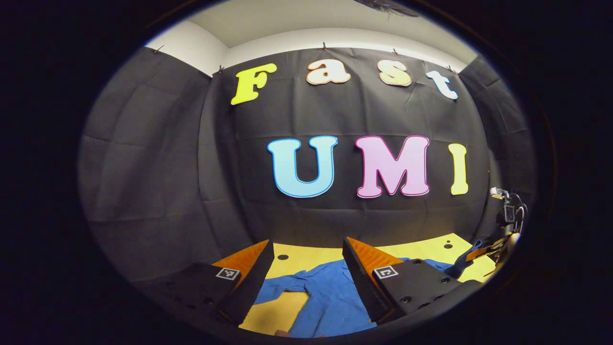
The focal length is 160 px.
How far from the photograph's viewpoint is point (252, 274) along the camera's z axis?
0.08 metres

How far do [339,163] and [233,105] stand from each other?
75.4 centimetres

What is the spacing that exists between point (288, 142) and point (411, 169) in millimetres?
627

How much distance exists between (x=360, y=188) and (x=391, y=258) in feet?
2.09

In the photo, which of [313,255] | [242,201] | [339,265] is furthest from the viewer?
[242,201]

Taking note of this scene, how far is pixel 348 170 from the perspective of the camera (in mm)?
703

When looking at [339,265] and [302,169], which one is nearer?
[339,265]

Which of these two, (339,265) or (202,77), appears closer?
(339,265)

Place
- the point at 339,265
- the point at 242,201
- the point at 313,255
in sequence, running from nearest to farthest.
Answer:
1. the point at 339,265
2. the point at 313,255
3. the point at 242,201

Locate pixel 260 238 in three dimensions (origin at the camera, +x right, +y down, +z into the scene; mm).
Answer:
(-293, 452, 878)

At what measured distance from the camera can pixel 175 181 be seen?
617mm

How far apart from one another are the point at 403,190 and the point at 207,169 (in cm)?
108.8

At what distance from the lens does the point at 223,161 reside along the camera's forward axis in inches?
32.42

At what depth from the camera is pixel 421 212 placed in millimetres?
617

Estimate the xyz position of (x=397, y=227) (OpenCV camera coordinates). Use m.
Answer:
(0.475, 0.305, 0.656)

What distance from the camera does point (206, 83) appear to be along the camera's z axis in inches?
29.77

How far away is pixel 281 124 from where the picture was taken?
2.427 ft

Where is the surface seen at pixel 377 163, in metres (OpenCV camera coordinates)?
(0.334, -0.067, 0.663)

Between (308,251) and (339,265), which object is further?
(308,251)

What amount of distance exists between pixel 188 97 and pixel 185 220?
2.856ft

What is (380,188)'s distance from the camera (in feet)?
2.19

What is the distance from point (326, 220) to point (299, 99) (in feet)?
2.36

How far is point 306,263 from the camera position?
0.62m
